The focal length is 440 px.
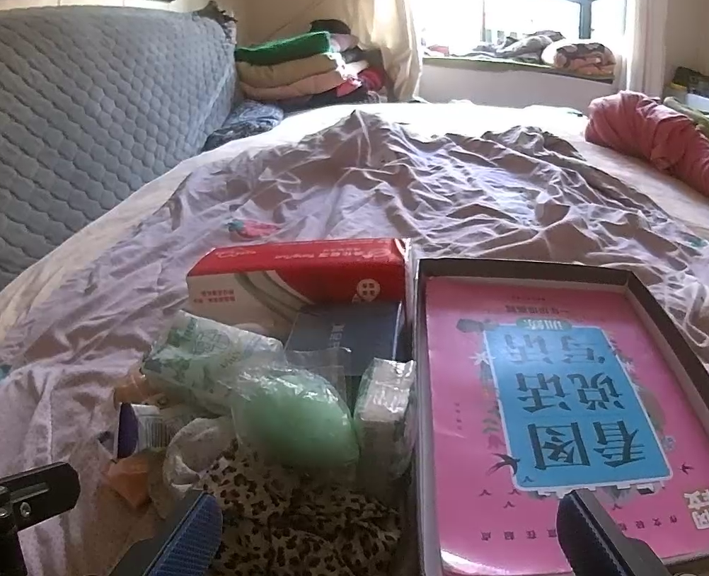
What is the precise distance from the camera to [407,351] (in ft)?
0.943

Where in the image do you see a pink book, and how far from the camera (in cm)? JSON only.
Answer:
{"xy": [473, 453], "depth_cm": 24.4}

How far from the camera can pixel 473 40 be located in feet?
10.114

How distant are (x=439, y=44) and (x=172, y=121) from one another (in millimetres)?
2624

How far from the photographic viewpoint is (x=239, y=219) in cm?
62.5

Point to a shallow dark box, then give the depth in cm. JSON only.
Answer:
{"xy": [701, 397], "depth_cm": 24.3}

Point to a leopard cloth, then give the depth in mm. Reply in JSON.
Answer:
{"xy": [303, 535], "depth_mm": 182}

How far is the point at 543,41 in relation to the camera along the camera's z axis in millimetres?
2676

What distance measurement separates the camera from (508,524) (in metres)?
0.197

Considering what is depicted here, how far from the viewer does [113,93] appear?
2.993 ft

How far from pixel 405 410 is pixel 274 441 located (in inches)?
2.46

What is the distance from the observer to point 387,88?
8.176 feet

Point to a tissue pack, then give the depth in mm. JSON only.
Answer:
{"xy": [384, 418], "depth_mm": 192}

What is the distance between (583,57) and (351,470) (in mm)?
3268

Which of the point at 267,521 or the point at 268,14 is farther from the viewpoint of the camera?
the point at 268,14

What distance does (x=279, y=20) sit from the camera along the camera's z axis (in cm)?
243.5

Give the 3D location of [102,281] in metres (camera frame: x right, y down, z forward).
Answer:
(-0.321, -0.022, 0.495)

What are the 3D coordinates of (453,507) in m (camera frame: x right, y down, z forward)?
(0.053, 0.118, 0.211)

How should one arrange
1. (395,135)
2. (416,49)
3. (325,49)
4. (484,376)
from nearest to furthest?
(484,376) < (395,135) < (325,49) < (416,49)

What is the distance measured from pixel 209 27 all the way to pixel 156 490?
6.098 ft

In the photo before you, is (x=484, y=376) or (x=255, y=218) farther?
(x=255, y=218)
